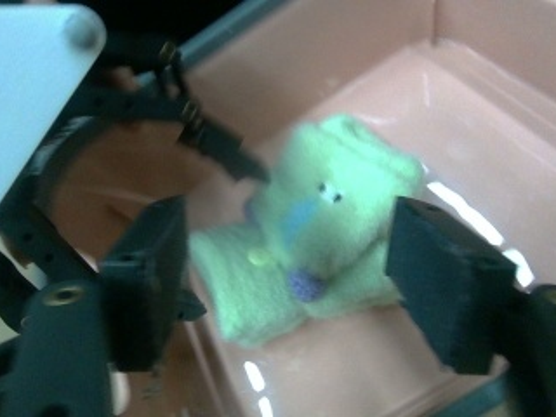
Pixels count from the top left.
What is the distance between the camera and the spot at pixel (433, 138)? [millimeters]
The distance between the lens and the spot at pixel (433, 138) is 225 mm.
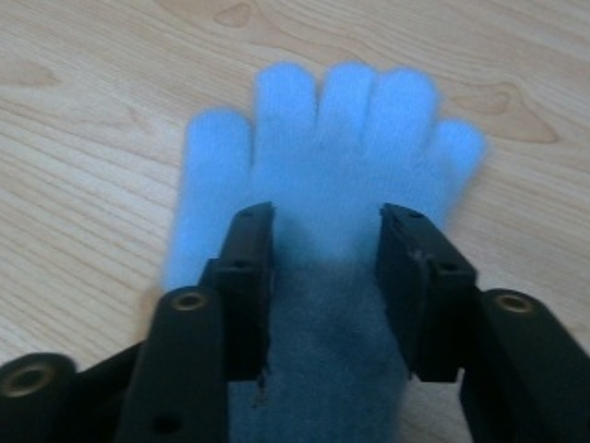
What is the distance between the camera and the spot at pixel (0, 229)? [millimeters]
The distance between the lens and the spot at pixel (0, 229) is 113 mm.
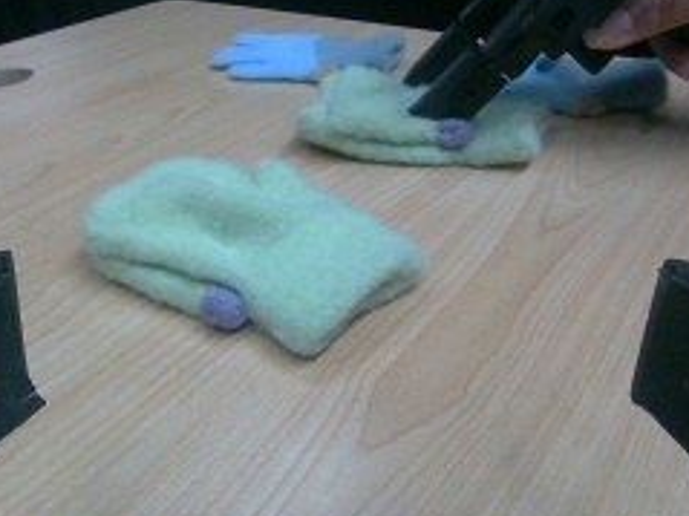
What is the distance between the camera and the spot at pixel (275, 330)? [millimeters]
The distance between the lens and the spot at pixel (275, 330) is 191 mm.
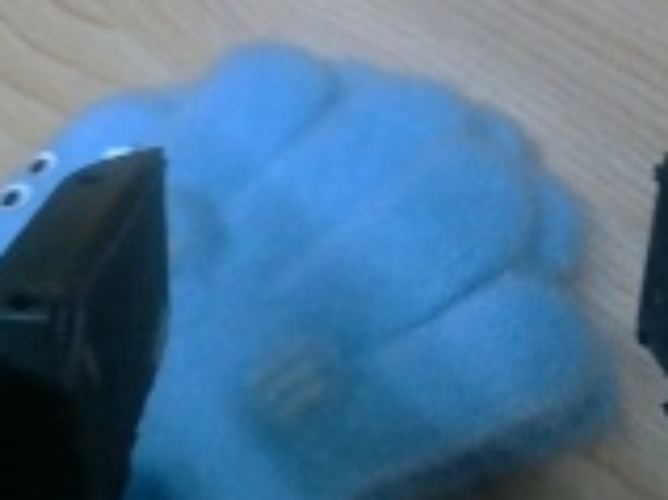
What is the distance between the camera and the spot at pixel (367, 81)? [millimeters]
The distance between the lens and the spot at pixel (367, 81) is 153 mm.
